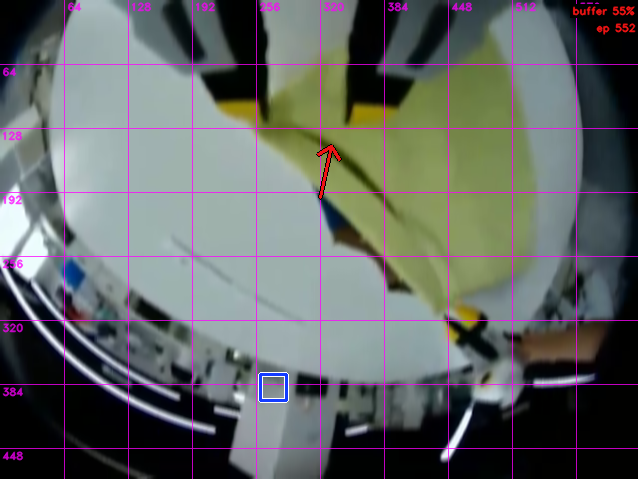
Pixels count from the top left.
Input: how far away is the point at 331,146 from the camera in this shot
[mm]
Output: 144 mm
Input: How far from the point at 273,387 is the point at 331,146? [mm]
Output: 2935 mm
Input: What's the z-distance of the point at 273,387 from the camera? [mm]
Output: 2017 mm
